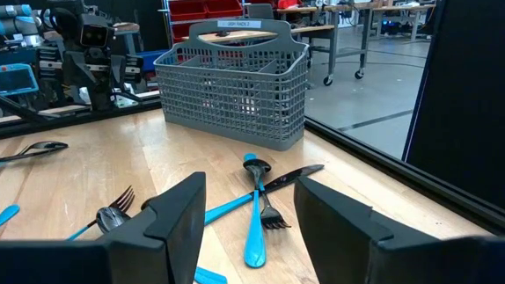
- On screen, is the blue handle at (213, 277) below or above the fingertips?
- The blue handle at (213, 277) appears below the fingertips in the frame.
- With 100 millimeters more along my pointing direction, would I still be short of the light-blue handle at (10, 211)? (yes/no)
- Yes.
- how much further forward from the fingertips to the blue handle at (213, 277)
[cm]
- Looking down the gripper's axis, the fingertips are behind the blue handle at (213, 277) by 10.5 centimeters.
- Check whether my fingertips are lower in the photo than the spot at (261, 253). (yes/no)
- No.
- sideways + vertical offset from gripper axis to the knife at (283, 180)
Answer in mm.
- The alignment correction needed for the knife at (283, 180) in gripper coordinates is 69 millimeters right and 144 millimeters down.
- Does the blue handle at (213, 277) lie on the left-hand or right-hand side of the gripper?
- With respect to the fingers, the blue handle at (213, 277) is located on the left.
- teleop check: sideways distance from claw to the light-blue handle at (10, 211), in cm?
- The lateral move that lines the hand up with the light-blue handle at (10, 211) is 30.3 centimeters left.
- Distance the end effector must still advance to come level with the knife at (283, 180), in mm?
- Counting only the direction the gripper points, the knife at (283, 180) is ahead of the jaw tips by 253 millimeters.
